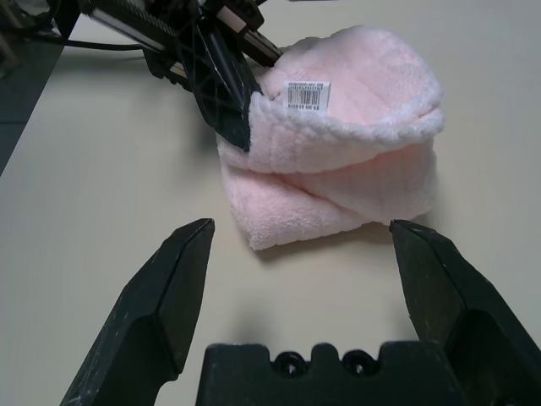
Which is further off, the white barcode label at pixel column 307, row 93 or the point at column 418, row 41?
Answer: the point at column 418, row 41
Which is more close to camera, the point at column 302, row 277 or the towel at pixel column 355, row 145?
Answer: the towel at pixel column 355, row 145
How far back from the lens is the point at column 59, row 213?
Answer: 18.8 centimetres
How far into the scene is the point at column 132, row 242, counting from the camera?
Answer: 17.7 centimetres
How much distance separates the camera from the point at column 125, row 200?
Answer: 19.5 centimetres
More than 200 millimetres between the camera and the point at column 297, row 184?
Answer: no
